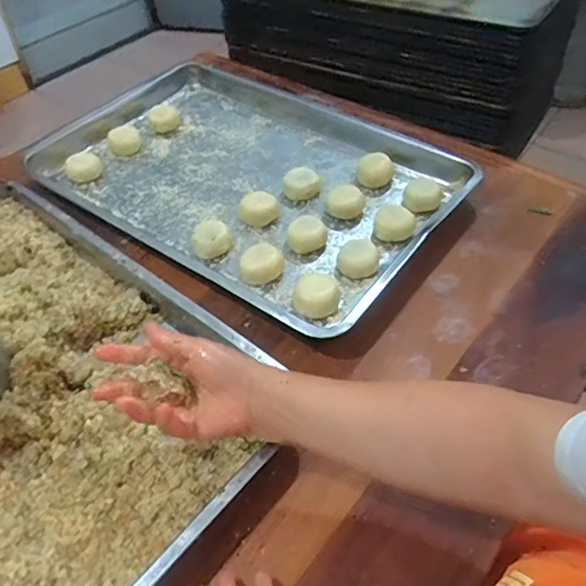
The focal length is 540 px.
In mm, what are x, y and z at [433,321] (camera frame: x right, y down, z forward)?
(169, 34, 654)

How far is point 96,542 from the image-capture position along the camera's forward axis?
466 mm

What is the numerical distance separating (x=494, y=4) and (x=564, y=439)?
3.558 ft

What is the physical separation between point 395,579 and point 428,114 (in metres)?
0.789

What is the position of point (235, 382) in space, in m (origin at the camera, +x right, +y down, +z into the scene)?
(-0.049, 0.076, 0.461)

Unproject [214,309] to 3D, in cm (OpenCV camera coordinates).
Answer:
(-10.0, 2.1, 69.1)

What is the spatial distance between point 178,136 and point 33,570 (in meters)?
0.697

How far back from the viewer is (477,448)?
38.1cm

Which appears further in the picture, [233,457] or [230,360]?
[233,457]

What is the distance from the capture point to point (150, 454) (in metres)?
0.526

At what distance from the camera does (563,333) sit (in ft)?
2.103

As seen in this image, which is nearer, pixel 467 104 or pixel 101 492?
pixel 101 492

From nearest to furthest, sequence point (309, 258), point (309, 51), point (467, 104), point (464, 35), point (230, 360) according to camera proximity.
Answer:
point (230, 360) → point (309, 258) → point (464, 35) → point (467, 104) → point (309, 51)

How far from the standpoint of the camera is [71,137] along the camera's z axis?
0.904 meters

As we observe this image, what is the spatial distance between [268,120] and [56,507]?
0.694 metres

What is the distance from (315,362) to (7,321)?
1.151 ft

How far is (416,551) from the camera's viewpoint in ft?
1.577

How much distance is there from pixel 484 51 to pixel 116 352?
2.375 ft

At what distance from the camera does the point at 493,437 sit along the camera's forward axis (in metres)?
0.378

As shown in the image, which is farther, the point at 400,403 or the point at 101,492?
the point at 101,492

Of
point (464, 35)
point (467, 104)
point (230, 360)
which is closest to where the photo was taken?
point (230, 360)

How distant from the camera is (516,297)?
0.661 metres

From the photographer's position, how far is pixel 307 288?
2.139 feet
